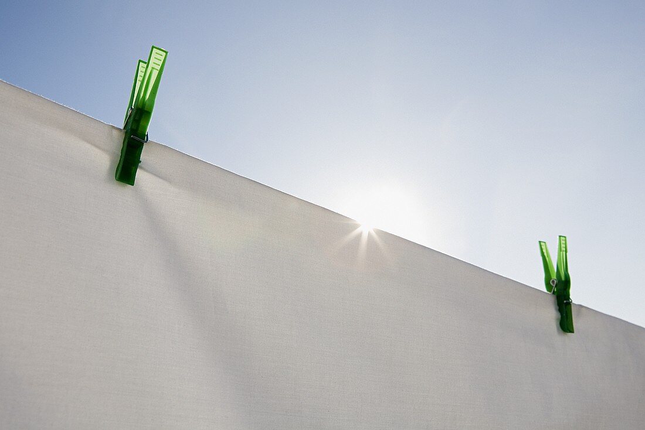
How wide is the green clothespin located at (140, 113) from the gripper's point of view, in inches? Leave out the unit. 0.5
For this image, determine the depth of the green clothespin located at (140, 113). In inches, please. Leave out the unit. 14.3
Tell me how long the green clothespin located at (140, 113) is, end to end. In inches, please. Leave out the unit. 2.8
